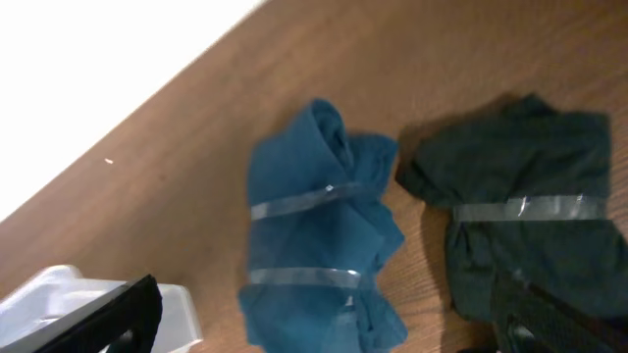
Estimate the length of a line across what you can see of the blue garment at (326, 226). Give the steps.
Actual size ≈ 12.7 cm
Edges: (251, 226), (395, 226)
Apparent size = 395 - 251 = 144 px
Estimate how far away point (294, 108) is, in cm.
37.1
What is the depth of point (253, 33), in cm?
43.1
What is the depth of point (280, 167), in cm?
27.6
